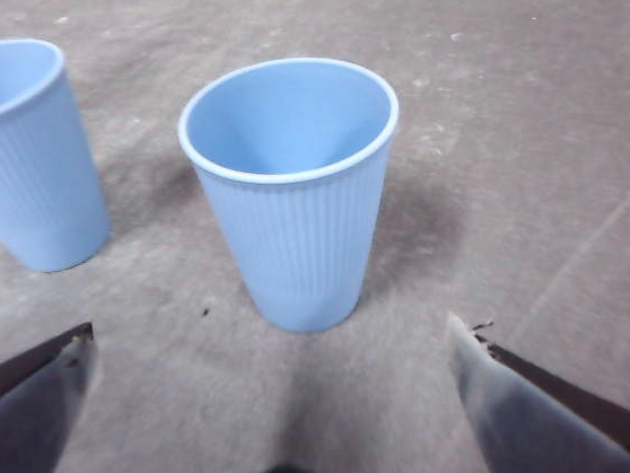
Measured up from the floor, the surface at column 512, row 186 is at 0.000 metres.
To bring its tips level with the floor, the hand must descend 0.095 metres.
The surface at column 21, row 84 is 0.084 metres above the floor.
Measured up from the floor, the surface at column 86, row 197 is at 0.037 metres.
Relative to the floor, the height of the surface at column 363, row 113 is 0.090 metres.
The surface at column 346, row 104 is 0.089 metres above the floor.
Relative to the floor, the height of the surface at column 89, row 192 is 0.038 metres.
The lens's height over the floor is 0.209 metres.
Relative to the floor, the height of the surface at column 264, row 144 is 0.069 metres.
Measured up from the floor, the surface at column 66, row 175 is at 0.058 metres.
